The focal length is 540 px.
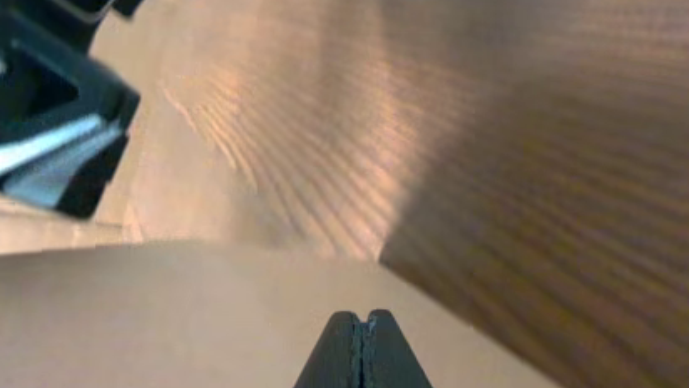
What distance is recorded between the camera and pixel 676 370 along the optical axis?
16.4cm

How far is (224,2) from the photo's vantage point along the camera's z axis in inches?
24.21

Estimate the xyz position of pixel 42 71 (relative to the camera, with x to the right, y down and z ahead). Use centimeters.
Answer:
(-11.2, -4.6, 19.9)

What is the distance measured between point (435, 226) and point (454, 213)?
0.014 meters

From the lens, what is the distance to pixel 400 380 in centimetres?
7.2

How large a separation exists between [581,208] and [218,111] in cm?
44.7

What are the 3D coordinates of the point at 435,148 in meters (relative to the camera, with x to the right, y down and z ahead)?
(0.046, -0.023, 0.270)

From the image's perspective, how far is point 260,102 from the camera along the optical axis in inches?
18.86

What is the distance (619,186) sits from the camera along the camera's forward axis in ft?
0.606

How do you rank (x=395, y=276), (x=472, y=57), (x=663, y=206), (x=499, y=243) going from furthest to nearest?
(x=395, y=276) > (x=472, y=57) > (x=499, y=243) > (x=663, y=206)

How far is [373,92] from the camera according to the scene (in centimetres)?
32.4

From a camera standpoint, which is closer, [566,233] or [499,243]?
[566,233]

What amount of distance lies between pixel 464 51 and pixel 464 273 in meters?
0.107

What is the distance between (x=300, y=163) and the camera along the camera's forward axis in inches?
15.55

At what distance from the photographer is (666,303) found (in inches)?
6.61

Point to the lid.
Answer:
(79,357)

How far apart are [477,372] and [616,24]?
0.446 ft

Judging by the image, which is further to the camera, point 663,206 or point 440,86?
point 440,86
